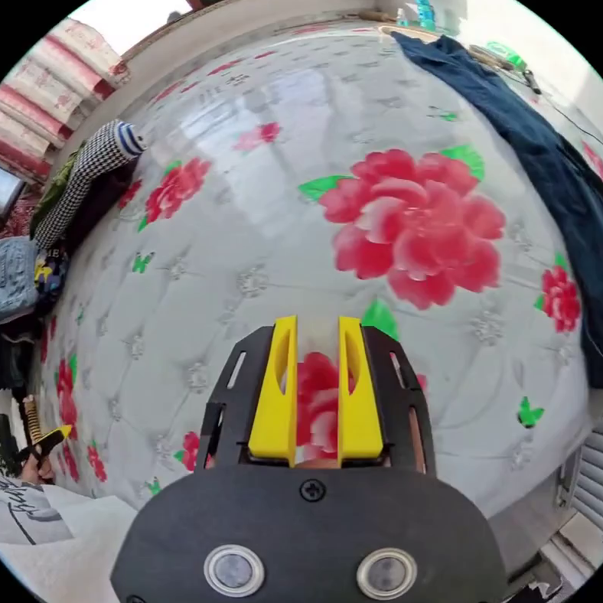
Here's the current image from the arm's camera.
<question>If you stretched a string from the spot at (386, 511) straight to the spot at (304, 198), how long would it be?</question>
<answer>Just about 281 mm.</answer>
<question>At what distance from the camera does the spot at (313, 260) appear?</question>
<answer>226 mm.</answer>
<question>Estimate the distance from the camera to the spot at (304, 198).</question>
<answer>Approximately 252 mm.</answer>
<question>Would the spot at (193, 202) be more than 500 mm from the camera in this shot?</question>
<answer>no</answer>
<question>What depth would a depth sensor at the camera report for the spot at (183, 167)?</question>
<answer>The camera is 358 mm from the spot at (183, 167).</answer>
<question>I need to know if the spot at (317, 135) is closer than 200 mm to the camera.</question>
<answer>no</answer>
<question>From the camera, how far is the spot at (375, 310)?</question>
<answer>Roughly 197 mm from the viewpoint.</answer>
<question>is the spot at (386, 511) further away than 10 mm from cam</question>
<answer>yes</answer>
